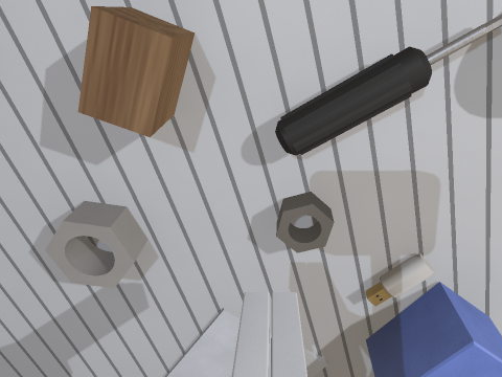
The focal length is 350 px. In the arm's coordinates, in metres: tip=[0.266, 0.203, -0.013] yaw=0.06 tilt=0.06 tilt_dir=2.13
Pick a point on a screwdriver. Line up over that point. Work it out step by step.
Screwdriver: pixel (368, 93)
Spot straight below the gripper: (275, 211)
Error right in the image ≈ 0.036 m
Error up in the image ≈ 0.066 m
Image right, in the arm's axes = (cos(yaw), sin(yaw)) = (cos(0.06), sin(0.06)) = (0.998, 0.060)
Image up, in the arm's axes = (-sin(yaw), cos(yaw)) = (-0.060, 0.998)
Move = error right * image right + error up * image up = 0.036 * (0.998, 0.060) + 0.066 * (-0.060, 0.998) = (0.032, 0.068) m
Goal = tip + move = (0.266, 0.203) + (0.032, 0.068) = (0.298, 0.271) m
Distance to move = sqrt(0.032^2 + 0.068^2) = 0.075 m
Already lined up (within 0.02 m)? 0.075 >= 0.02, so no
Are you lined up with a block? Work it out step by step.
Block: pixel (133, 68)
Spot straight below the gripper: (275, 211)
Error right in the image ≈ -0.051 m
Error up in the image ≈ 0.076 m
Image right, in the arm's axes = (cos(yaw), sin(yaw)) = (cos(0.06), sin(0.06)) = (0.998, 0.060)
Image up, in the arm's axes = (-sin(yaw), cos(yaw)) = (-0.060, 0.998)
Move = error right * image right + error up * image up = -0.051 * (0.998, 0.060) + 0.076 * (-0.060, 0.998) = (-0.055, 0.073) m
Goal = tip + move = (0.266, 0.203) + (-0.055, 0.073) = (0.211, 0.276) m
Distance to move = sqrt((-0.055)^2 + 0.073^2) = 0.091 m
Lined up (within 0.02 m)? 0.091 >= 0.02, so no
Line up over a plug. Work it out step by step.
Plug: pixel (400, 280)
Spot straight below the gripper: (275, 211)
Error right in the image ≈ 0.068 m
Error up in the image ≈ -0.035 m
Image right, in the arm's axes = (cos(yaw), sin(yaw)) = (cos(0.06), sin(0.06)) = (0.998, 0.060)
Image up, in the arm's axes = (-sin(yaw), cos(yaw)) = (-0.060, 0.998)
Move = error right * image right + error up * image up = 0.068 * (0.998, 0.060) + (-0.035) * (-0.060, 0.998) = (0.070, -0.031) m
Goal = tip + move = (0.266, 0.203) + (0.070, -0.031) = (0.336, 0.172) m
Distance to move = sqrt(0.070^2 + (-0.031)^2) = 0.077 m
Already lined up (within 0.02 m)? 0.077 >= 0.02, so no
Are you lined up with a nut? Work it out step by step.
Nut: pixel (304, 235)
Spot straight below the gripper: (275, 211)
Error right in the image ≈ 0.015 m
Error up in the image ≈ -0.010 m
Image right, in the arm's axes = (cos(yaw), sin(yaw)) = (cos(0.06), sin(0.06)) = (0.998, 0.060)
Image up, in the arm's axes = (-sin(yaw), cos(yaw)) = (-0.060, 0.998)
Move = error right * image right + error up * image up = 0.015 * (0.998, 0.060) + (-0.010) * (-0.060, 0.998) = (0.016, -0.009) m
Goal = tip + move = (0.266, 0.203) + (0.016, -0.009) = (0.282, 0.194) m
Distance to move = sqrt(0.016^2 + (-0.009)^2) = 0.018 m
Lined up (within 0.02 m)? 0.018 < 0.02, so yes
